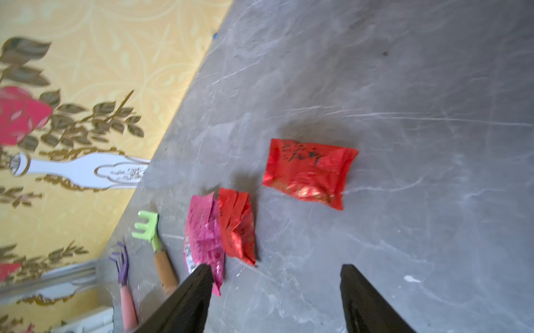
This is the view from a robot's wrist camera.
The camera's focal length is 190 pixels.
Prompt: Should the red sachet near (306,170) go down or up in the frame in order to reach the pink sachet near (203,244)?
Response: down

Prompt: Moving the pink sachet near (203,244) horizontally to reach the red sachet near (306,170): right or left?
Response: right

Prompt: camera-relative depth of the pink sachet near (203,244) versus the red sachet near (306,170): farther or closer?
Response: farther

